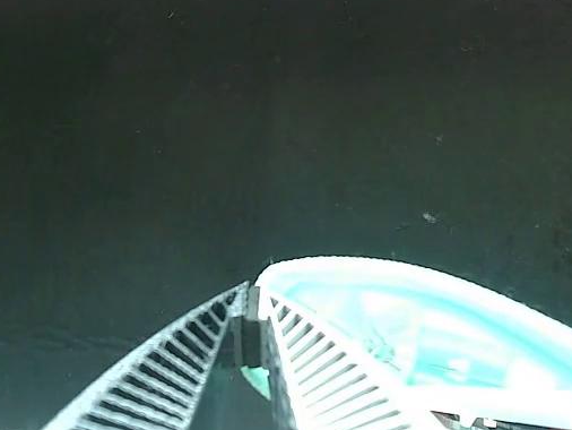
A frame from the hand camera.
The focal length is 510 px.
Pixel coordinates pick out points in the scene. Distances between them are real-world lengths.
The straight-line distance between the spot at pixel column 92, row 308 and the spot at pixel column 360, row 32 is 25.0 cm.
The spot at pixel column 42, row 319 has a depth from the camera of 33.5 cm.
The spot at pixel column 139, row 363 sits 10.3 cm from the camera.
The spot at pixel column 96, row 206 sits 34.5 cm from the camera.
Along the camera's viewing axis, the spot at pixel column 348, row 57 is 33.6 cm out.
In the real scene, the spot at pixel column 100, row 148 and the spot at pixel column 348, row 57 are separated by 17.8 cm, point to point.
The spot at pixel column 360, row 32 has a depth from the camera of 33.8 cm.
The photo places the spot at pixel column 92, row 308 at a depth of 33.1 cm.
